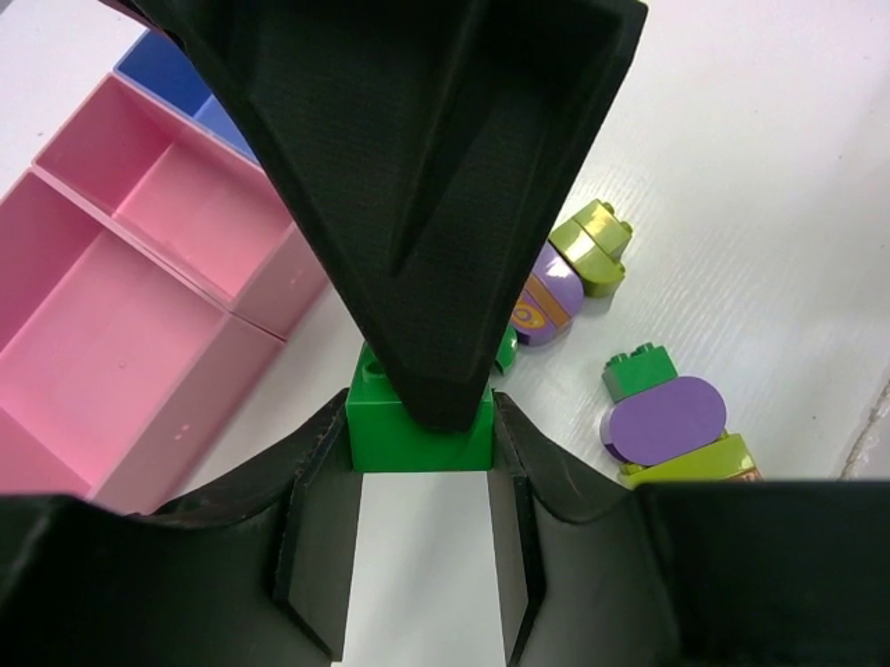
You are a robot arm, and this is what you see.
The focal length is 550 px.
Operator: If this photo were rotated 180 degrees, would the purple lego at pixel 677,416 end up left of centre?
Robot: yes
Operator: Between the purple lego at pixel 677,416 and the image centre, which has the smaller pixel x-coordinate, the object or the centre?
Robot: the centre
